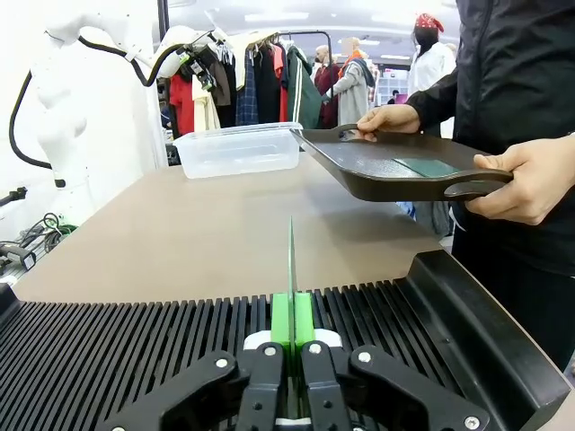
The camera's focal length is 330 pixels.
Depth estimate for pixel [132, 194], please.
70.9 centimetres

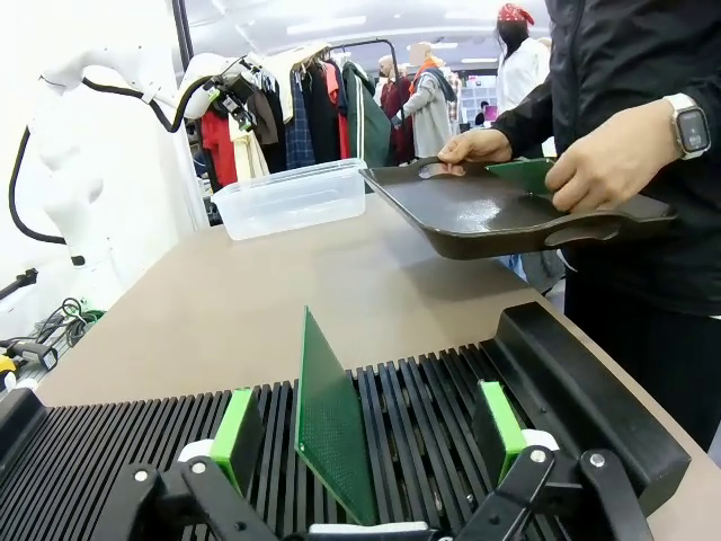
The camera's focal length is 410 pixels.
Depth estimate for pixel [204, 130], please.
200.3 centimetres

